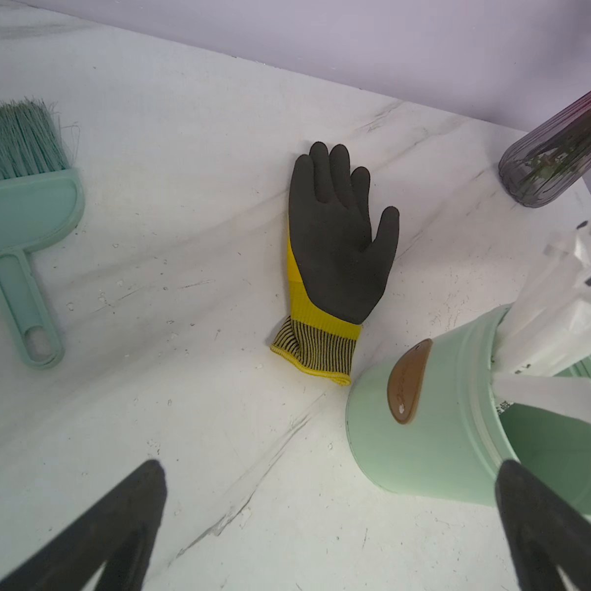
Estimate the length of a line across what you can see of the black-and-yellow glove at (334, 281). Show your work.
Real span ≈ 22.0 cm
Opposite edges: (323, 376), (350, 164)
Span in pixels = sqrt((350 - 323)^2 + (376 - 164)^2) = 214 px
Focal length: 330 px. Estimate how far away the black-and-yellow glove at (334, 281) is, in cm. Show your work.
Depth = focal length * real span / span in pixels = 330 * 22.0 / 214 = 33.9 cm
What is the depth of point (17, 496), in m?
0.189
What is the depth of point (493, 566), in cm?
29.0
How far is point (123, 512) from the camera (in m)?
0.076
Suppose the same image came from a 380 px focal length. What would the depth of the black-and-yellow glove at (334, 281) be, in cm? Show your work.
Depth = focal length * real span / span in pixels = 380 * 22.0 / 214 = 39.1 cm
